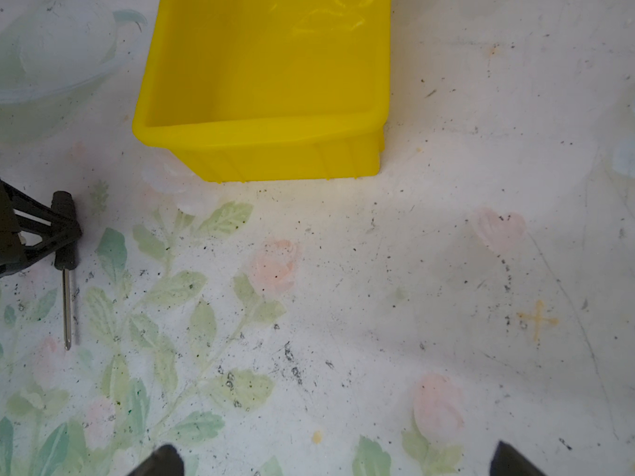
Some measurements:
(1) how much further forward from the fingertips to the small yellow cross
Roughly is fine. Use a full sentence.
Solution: Measured along the approach axis, the fingertips are short of the small yellow cross by 5 inches.
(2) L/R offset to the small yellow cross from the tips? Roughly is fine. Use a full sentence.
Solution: Laterally, the small yellow cross lies away from the gripper tips by 5 inches to the right.
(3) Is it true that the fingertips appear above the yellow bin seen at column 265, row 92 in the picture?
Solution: No.
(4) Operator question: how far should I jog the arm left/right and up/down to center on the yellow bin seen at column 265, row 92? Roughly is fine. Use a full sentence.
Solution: Centering the claw on the yellow bin means moving it 2 inches to the left and 4 inches up.
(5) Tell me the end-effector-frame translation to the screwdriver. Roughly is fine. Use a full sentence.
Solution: To bring the fingertips to the screwdriver, the gripper must move 10 inches to the left, 0 inches up and 10 inches forward.
